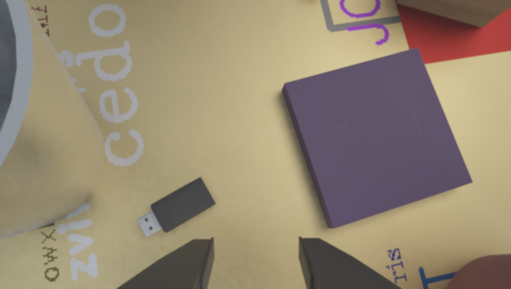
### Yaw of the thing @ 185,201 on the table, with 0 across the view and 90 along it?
31°

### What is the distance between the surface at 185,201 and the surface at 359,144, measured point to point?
0.07 m

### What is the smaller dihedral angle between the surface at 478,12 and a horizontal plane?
90°

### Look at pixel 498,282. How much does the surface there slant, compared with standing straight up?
7°

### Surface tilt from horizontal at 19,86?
0°

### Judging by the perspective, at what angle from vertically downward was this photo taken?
13°

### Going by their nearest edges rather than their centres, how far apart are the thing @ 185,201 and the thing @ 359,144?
0.04 m

